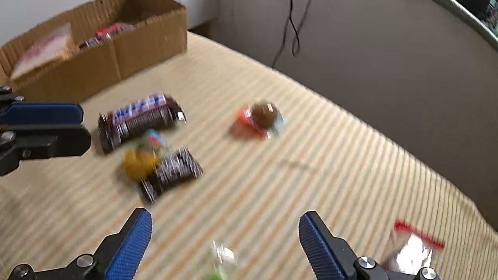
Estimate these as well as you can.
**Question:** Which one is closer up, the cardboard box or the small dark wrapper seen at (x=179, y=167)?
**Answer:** small dark wrapper

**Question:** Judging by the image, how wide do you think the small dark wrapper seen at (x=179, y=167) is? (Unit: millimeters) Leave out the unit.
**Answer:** 23

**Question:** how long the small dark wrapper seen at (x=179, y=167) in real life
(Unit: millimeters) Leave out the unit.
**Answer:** 50

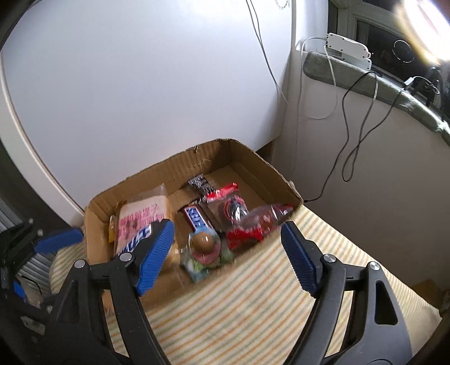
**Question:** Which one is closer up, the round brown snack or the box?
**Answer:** round brown snack

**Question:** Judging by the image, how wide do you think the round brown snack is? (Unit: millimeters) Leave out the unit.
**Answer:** 29

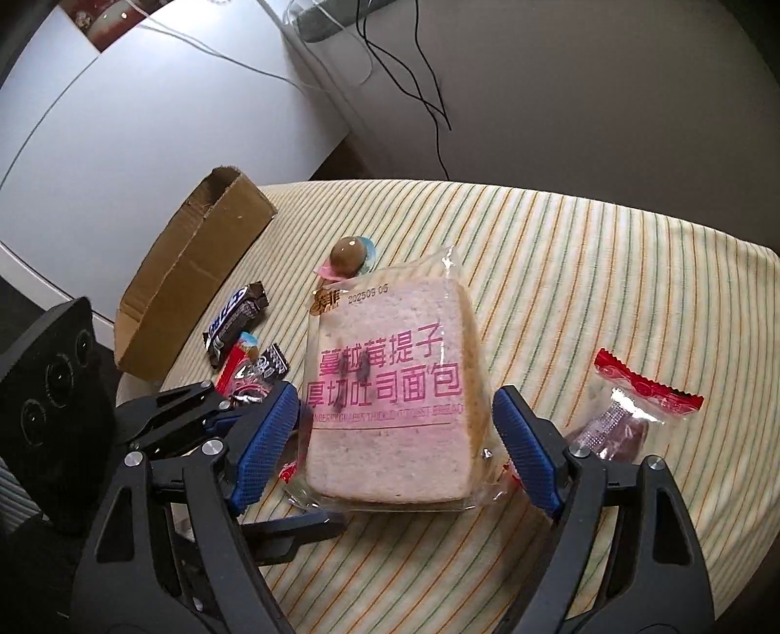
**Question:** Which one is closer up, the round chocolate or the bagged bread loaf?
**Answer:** bagged bread loaf

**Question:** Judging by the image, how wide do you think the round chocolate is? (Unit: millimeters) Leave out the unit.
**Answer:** 24

